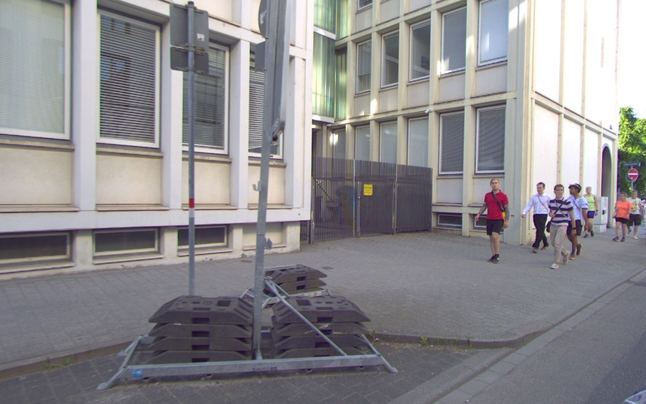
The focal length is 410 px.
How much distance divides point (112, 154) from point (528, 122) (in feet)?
35.6

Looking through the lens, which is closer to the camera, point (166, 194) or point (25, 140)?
point (25, 140)

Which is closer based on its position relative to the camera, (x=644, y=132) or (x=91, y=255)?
(x=91, y=255)

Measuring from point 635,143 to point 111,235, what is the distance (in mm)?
47377

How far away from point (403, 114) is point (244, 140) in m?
8.72

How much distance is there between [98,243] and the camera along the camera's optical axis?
608 cm

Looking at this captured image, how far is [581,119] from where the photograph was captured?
15433mm

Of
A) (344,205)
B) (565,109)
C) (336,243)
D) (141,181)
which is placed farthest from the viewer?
(565,109)

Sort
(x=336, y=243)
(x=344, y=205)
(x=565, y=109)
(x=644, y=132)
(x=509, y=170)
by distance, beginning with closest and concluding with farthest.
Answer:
(x=336, y=243) → (x=344, y=205) → (x=509, y=170) → (x=565, y=109) → (x=644, y=132)

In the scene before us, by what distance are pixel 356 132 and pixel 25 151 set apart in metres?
12.8

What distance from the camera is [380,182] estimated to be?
11.8m

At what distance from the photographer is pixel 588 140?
16280mm

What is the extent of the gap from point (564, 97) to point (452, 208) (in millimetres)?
5324

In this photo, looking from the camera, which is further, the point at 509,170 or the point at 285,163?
the point at 509,170

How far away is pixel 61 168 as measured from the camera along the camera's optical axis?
18.6 feet

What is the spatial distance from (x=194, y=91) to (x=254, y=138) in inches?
148

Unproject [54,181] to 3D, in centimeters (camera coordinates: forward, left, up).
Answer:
(560, 377, 27)

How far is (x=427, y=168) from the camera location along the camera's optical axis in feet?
44.4

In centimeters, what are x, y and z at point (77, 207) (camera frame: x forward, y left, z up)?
(557, 342, -7)

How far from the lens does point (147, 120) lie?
21.4ft

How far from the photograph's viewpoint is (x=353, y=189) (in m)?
11.0

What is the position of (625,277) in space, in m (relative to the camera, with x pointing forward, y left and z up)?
(8.18, -5.93, -1.43)

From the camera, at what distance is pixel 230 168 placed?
7.58m
